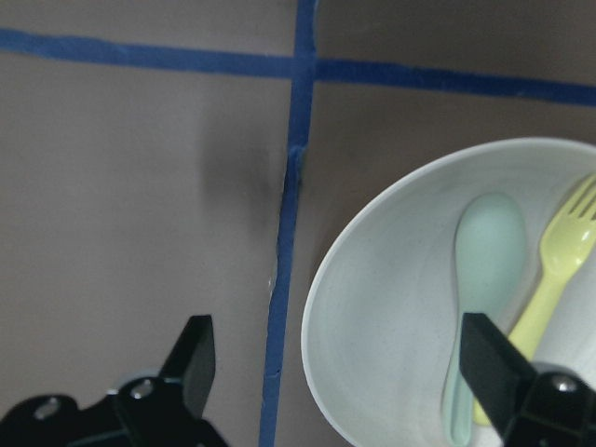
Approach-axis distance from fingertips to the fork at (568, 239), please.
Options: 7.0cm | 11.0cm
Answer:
7.0cm
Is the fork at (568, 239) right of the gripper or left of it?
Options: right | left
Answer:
right
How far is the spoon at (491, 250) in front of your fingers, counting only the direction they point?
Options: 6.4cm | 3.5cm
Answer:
6.4cm
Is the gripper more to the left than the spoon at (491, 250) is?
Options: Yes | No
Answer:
Yes
